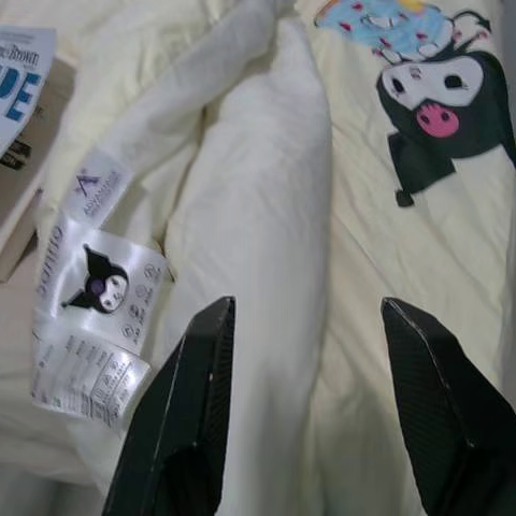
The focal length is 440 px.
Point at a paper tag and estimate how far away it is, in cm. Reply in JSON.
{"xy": [99, 280], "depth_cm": 25.2}
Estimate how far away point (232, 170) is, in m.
0.282
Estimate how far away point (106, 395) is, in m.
0.250
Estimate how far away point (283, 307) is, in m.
0.238
